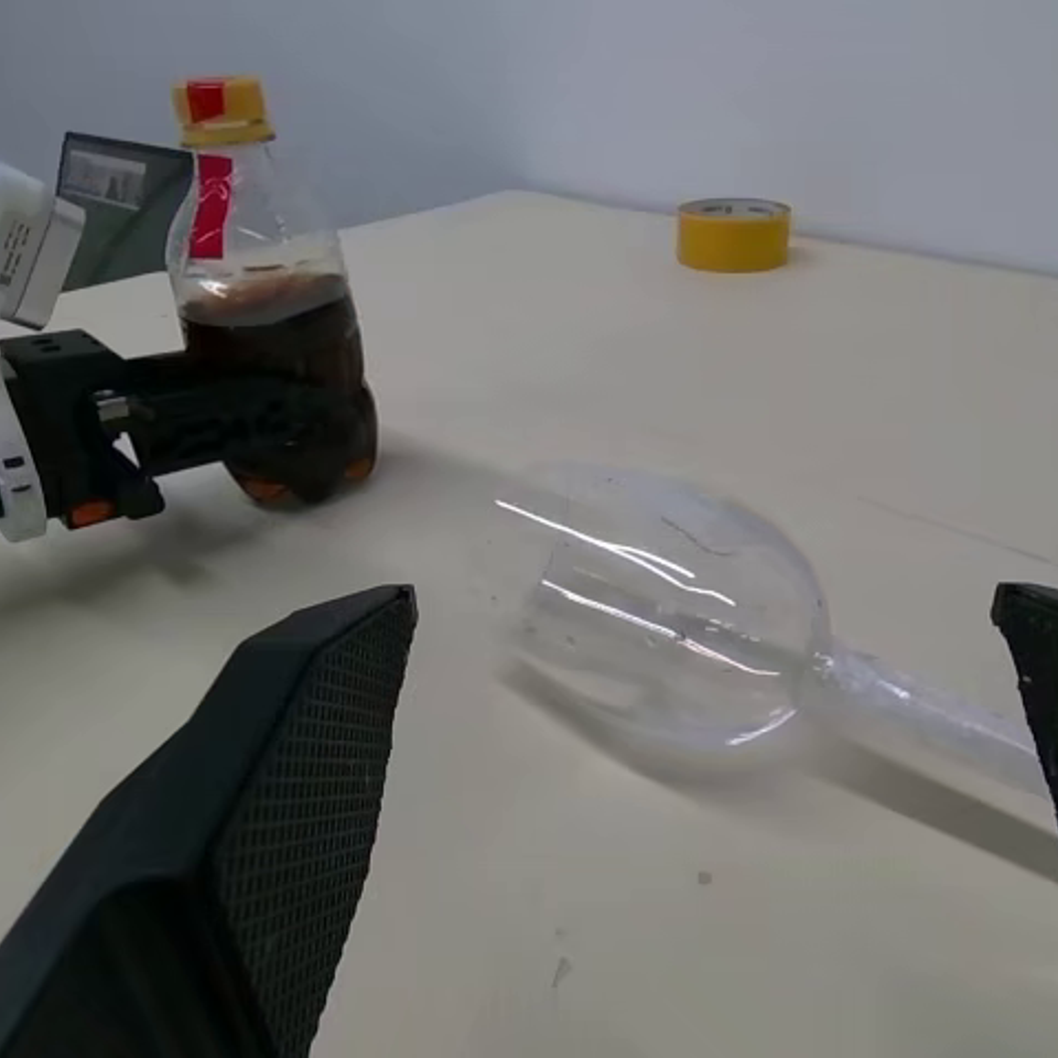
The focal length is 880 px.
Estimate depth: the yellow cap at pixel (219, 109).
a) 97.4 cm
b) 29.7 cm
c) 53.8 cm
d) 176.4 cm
b
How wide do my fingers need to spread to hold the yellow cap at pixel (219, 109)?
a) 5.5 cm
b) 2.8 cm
b
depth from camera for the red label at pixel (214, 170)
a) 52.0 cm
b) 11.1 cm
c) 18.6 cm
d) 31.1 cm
d
